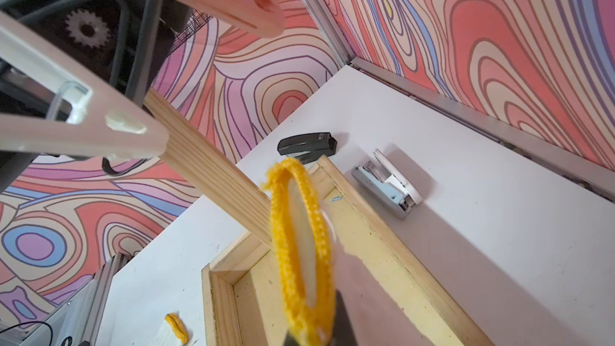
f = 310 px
Prompt: open gripper how much for the stapler at x=380, y=177?
Response: 1.6 inches

Prompt: What is the depth value of the stapler at x=380, y=177?
Response: 16.6 inches

